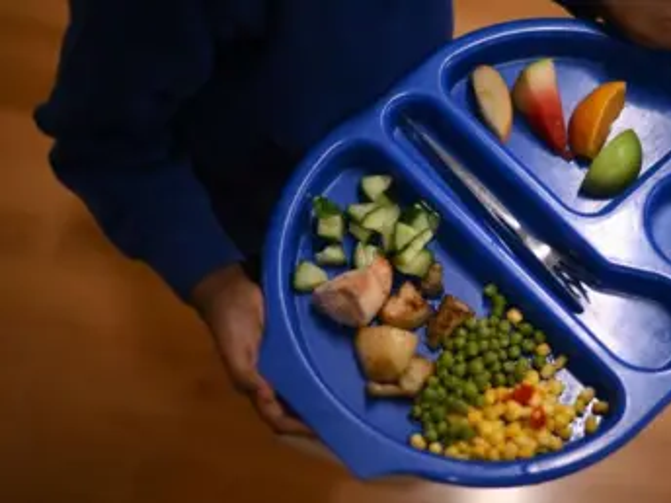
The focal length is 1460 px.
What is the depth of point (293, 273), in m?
0.933
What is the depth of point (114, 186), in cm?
93.4
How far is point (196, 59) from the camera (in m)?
0.849
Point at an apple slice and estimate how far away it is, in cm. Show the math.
Location: (543, 104)
Opposite edges: (529, 65), (562, 156)
Apparent span = √((562 − 529)² + (156 − 65)²) = 97 px
Physical span ≈ 6.5 cm
Distance = focal length × physical span / apparent span = 1460 × 6.5 / 97 = 97.8 cm
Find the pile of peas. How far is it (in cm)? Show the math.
Location: (476, 369)
Opposite edges: (422, 431), (521, 314)
Apparent span = √((521 − 422)² + (431 − 314)²) = 153 px
Physical span ≈ 9.9 cm
Distance = focal length × physical span / apparent span = 1460 × 9.9 / 153 = 94.5 cm
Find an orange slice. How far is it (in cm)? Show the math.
Location: (595, 117)
Opposite edges: (576, 154), (617, 82)
Apparent span = √((617 − 576)² + (154 − 82)²) = 83 px
Physical span ≈ 5.5 cm
Distance = focal length × physical span / apparent span = 1460 × 5.5 / 83 = 96.7 cm
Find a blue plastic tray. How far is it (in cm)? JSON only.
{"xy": [627, 238], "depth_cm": 96.7}
